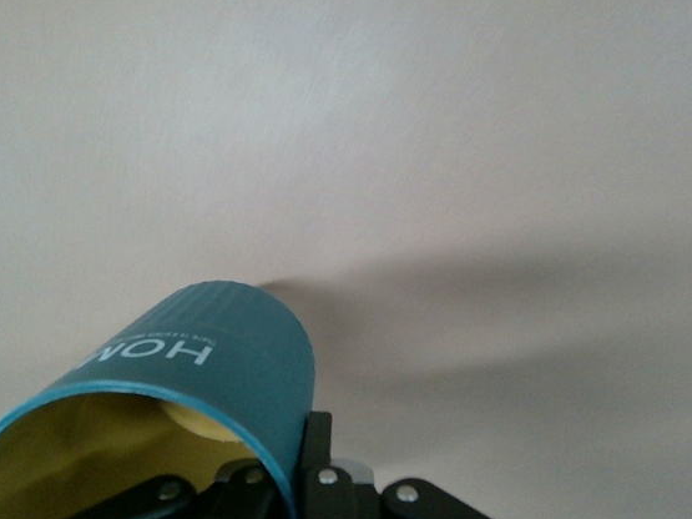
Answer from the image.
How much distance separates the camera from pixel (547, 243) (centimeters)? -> approximately 23.8 cm
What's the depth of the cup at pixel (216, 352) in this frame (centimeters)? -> approximately 12.7 cm
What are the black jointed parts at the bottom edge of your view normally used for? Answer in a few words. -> Gripping and holding objects
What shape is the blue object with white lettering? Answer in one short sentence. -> It is a hollow, rounded cylinder.
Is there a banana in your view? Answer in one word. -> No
